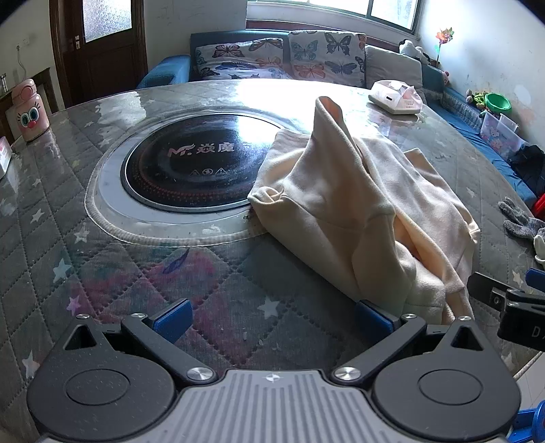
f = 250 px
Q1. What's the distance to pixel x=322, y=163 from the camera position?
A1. Pixel x=322, y=163 sits about 8.9 inches away.

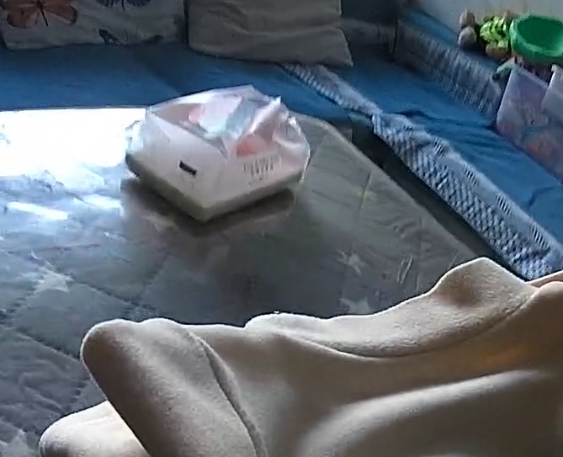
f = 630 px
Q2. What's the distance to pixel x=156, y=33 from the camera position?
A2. Pixel x=156, y=33 sits about 70.5 inches away.

